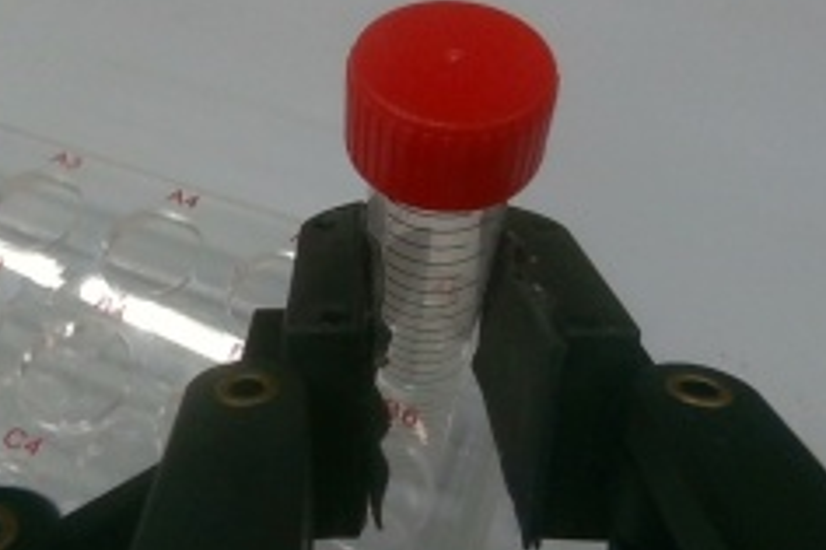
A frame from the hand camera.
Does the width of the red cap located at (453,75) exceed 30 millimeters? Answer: no
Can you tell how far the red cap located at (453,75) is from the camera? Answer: The depth is 5.9 centimeters.
